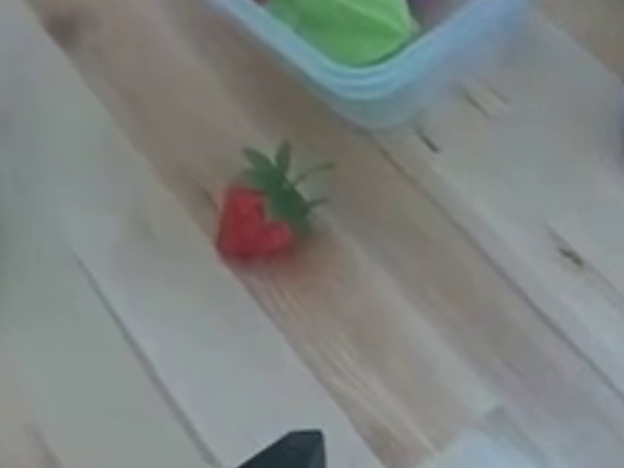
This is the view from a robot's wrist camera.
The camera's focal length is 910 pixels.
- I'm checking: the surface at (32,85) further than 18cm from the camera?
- yep
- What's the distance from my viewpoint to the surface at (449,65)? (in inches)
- Around 15.3in.
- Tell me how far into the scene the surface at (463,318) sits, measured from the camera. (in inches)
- Roughly 12.7in.
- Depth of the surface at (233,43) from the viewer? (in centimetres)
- It's about 41.6cm away.
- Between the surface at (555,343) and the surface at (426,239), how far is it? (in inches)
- Close to 2.5in.
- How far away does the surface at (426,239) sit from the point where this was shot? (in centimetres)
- Roughly 34.4cm from the viewpoint.
